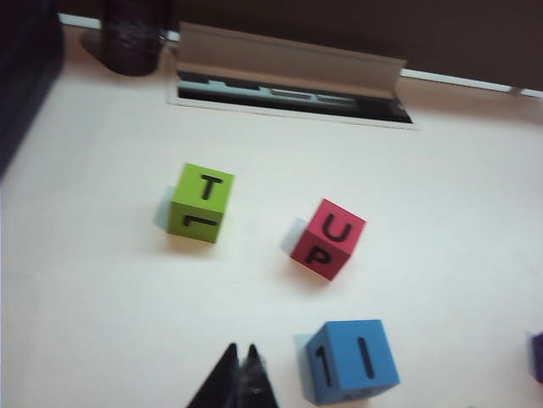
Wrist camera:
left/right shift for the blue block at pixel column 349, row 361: 6.2 centimeters right
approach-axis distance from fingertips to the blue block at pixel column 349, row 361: 13.4 centimeters
